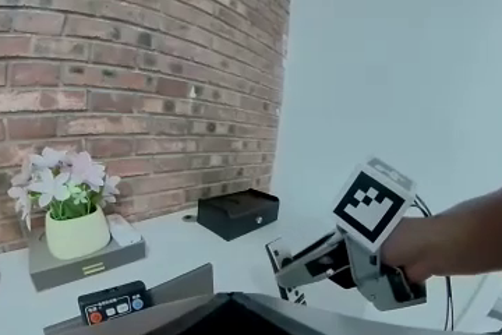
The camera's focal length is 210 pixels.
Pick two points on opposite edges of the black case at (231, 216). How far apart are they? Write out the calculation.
Actual size ≈ 25.8 cm
Edge pixels: (200, 223), (278, 206)
Apparent size = √((278 − 200)² + (223 − 206)²) = 80 px
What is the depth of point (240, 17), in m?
0.655
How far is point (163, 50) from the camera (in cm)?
51.6
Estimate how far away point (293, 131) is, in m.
0.979
